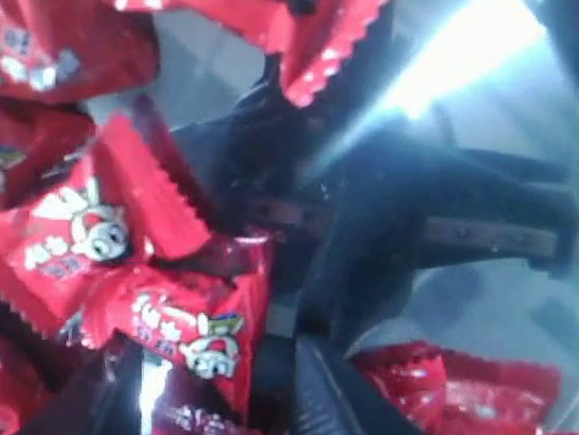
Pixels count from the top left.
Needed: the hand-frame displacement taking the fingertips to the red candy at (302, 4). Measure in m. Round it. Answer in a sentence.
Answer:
Getting the fingertips onto the red candy at (302, 4) requires moving 0.01 meters right, 0.07 meters up and 0.01 meters back.
